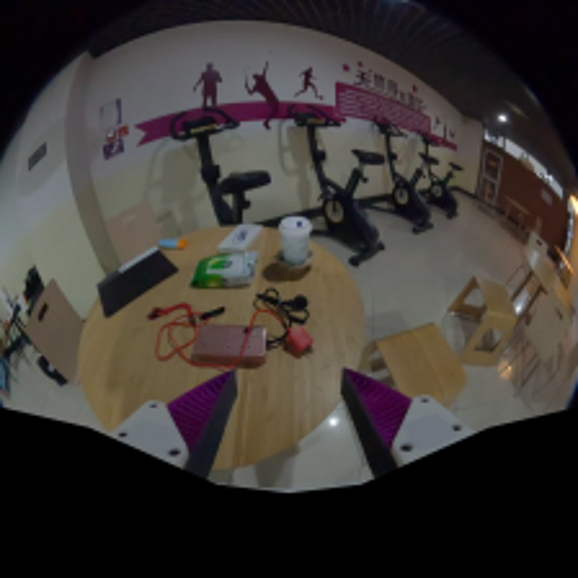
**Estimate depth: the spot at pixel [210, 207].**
209.5 cm.

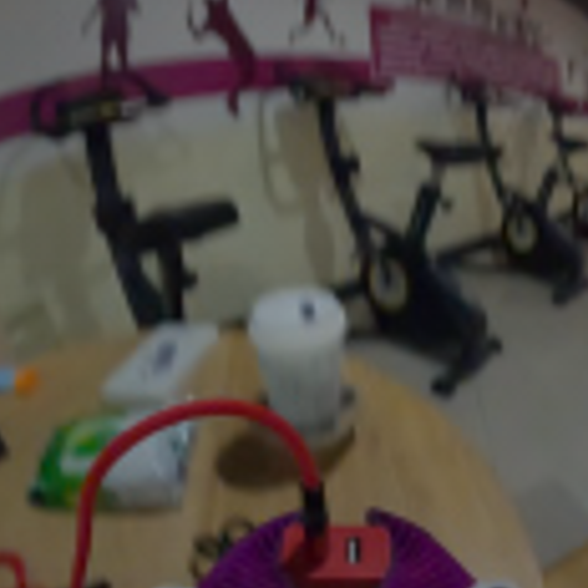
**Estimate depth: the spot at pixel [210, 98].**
196.5 cm.

